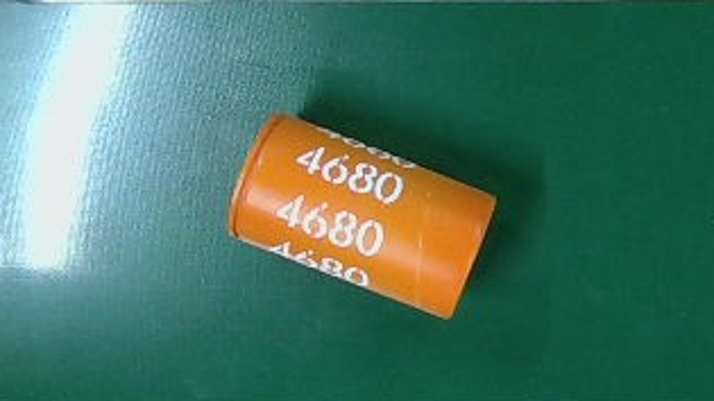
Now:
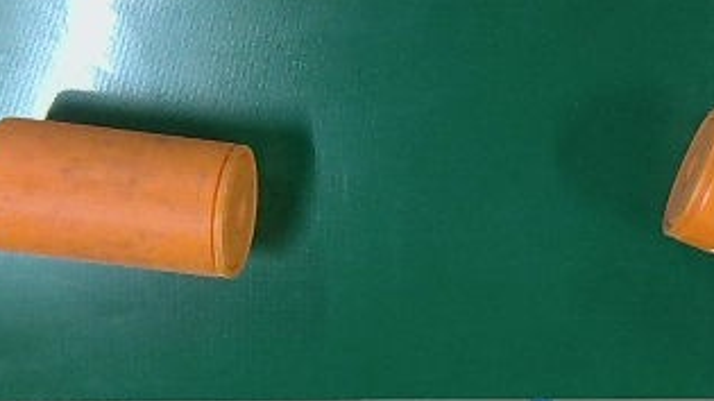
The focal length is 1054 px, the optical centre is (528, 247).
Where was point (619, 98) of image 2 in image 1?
[627, 113]
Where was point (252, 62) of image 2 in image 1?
[268, 76]
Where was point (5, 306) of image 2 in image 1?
[24, 314]
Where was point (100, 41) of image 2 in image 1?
[120, 55]
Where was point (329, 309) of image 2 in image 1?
[342, 318]
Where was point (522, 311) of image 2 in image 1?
[531, 321]
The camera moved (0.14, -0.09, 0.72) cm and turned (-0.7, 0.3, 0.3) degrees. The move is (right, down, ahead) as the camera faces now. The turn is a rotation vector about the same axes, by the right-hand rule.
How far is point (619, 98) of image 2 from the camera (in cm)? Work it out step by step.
Same point in image 1: (627, 113)
Lens distortion: small
Corrected for the turn = (627, 113) rotated by (0.7, -0.3, -0.3) degrees = (621, 99)
Parallax in x = 621 - 619 = 2 px, too small to triangulate
Depth ≈ 36.5 cm
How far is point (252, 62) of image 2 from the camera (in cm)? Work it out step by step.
Same point in image 1: (268, 76)
Lens distortion: small
Corrected for the turn = (268, 76) rotated by (0.7, -0.3, -0.3) degrees = (261, 64)
Parallax in x = 261 - 252 = 9 px, too small to triangulate
Depth ≈ 36.4 cm
